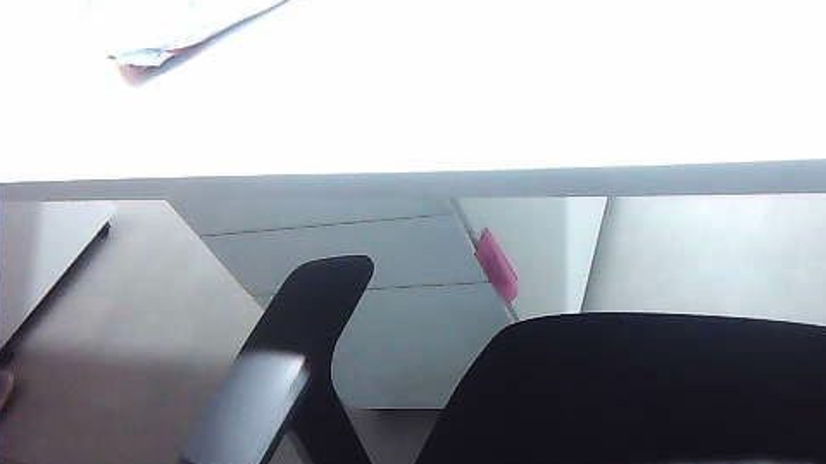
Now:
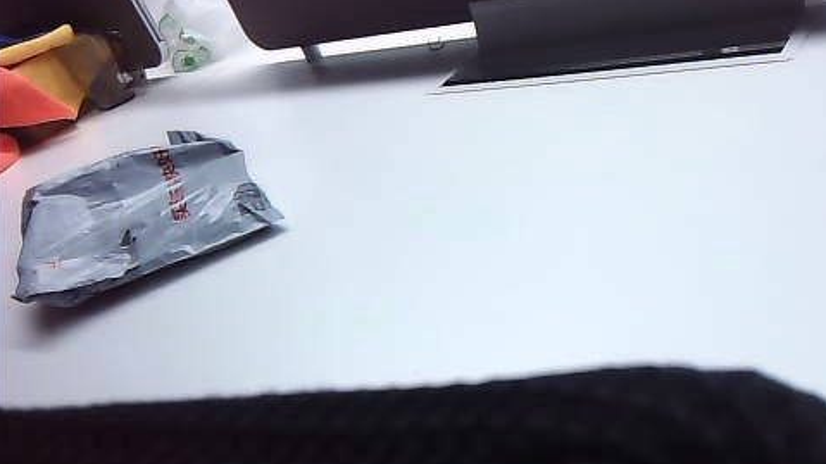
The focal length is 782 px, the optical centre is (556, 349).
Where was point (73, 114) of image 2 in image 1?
out of view
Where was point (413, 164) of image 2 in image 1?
out of view
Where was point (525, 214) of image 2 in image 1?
out of view
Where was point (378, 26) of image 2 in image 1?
out of view
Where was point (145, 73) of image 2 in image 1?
out of view
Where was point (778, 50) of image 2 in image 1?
out of view
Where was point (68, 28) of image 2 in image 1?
out of view
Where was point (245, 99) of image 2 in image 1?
out of view
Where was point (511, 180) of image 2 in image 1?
out of view
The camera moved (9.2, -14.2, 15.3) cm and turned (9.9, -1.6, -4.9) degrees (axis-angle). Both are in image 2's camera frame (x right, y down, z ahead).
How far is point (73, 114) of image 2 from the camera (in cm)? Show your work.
Match in image 1: out of view, so can't triangulate
Depth by eye ≈ 113.9 cm
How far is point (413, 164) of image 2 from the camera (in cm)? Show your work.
Match in image 1: out of view, so can't triangulate
Depth by eye ≈ 72.3 cm
